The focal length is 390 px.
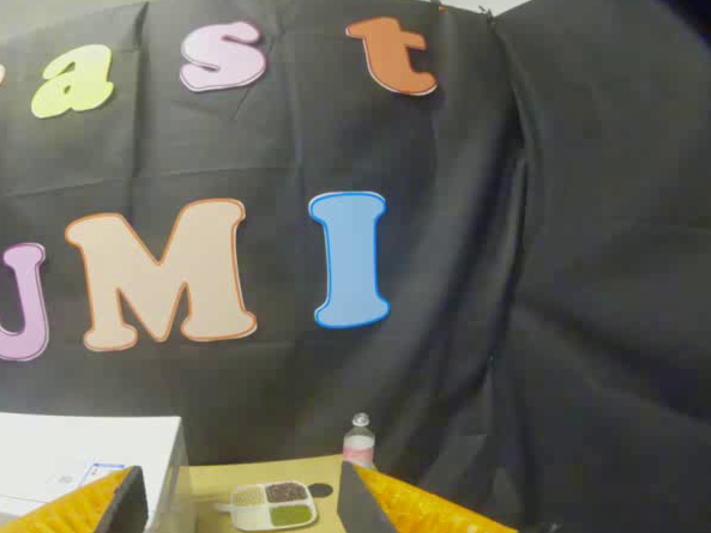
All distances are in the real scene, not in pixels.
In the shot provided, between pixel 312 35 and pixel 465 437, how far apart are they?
1.141 m

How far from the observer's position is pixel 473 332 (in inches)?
33.23

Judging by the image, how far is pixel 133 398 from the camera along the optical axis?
64.9 centimetres

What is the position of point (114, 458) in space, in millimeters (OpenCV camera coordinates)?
(-300, 285, 365)

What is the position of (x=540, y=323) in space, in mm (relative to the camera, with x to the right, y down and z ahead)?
(427, 125, 782)

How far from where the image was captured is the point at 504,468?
840mm

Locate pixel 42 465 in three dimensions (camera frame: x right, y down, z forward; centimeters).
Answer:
(-38.7, 29.3, 30.4)

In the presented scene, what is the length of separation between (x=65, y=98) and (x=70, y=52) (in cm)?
16.5

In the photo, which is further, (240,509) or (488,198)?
(488,198)

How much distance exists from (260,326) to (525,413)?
0.668 m

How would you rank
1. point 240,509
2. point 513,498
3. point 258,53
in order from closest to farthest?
point 240,509 → point 258,53 → point 513,498

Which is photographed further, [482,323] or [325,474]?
[482,323]

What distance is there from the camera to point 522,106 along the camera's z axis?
31.83 inches

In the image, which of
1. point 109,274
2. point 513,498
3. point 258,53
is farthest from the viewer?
point 513,498

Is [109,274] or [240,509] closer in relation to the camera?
[240,509]

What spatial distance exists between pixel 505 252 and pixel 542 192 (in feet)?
0.600

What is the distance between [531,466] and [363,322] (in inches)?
23.52

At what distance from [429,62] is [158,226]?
2.536 ft

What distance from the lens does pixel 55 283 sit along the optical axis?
595mm

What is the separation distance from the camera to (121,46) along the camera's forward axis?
616mm

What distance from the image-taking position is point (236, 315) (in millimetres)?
703

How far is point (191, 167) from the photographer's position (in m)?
0.668

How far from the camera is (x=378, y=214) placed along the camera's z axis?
77.3cm
